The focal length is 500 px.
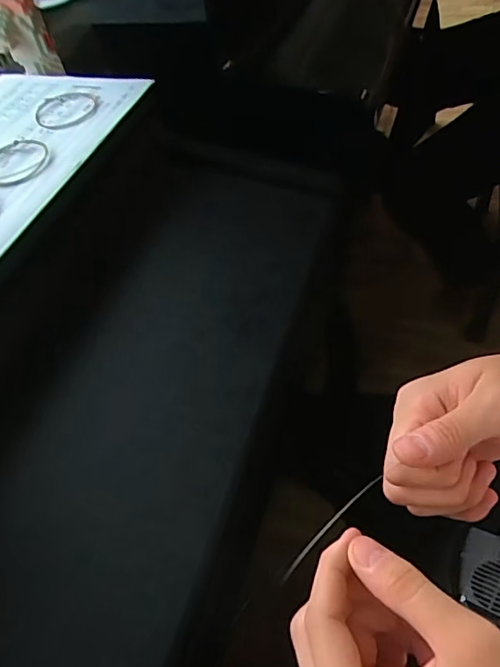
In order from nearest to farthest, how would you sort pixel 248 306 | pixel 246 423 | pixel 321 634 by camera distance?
pixel 321 634
pixel 246 423
pixel 248 306

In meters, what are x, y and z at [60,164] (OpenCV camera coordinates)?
(-0.171, -0.152, 0.445)

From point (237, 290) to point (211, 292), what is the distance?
0.023 metres

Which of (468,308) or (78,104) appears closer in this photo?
(78,104)

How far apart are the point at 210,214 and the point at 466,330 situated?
1011 mm

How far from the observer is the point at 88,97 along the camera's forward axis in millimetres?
522

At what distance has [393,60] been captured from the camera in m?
1.101

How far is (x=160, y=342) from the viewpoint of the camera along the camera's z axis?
0.408 m

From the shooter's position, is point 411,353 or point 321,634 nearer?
point 321,634

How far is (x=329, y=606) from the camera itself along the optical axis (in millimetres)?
209

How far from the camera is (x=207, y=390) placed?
0.381m

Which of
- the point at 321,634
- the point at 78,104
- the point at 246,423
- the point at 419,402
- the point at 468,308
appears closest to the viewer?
the point at 321,634

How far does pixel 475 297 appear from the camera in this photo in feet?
4.077

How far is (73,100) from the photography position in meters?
0.523

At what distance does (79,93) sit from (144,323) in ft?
0.958

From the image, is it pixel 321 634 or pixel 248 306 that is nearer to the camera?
pixel 321 634

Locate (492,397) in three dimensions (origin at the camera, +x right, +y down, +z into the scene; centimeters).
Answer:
(11.7, 3.1, 23.8)

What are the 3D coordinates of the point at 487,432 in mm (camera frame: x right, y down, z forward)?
(113, 47, 236)

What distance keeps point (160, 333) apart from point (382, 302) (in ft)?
3.059

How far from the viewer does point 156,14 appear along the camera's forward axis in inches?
24.20

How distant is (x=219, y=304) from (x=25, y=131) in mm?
272

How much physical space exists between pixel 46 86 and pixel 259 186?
273 mm

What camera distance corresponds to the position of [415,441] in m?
0.239
